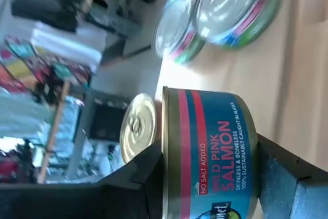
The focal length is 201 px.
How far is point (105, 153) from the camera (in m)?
3.04
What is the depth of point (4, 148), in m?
3.36
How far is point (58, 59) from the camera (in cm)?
427.3
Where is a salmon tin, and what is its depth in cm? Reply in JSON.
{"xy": [208, 154], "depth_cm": 8.0}
